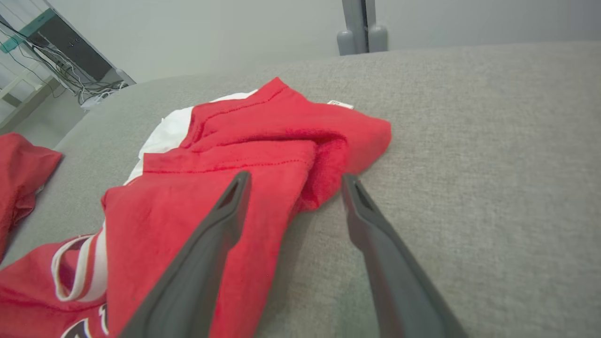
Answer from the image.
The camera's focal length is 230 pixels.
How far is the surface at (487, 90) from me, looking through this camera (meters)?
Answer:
~0.166 meters
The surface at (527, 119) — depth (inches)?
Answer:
~5.6 inches
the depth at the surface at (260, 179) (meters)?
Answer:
~0.128 meters
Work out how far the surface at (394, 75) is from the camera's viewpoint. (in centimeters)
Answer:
~20.8 centimeters
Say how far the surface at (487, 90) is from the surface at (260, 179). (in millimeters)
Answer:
~177 millimeters
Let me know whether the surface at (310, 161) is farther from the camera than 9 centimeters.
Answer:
Yes
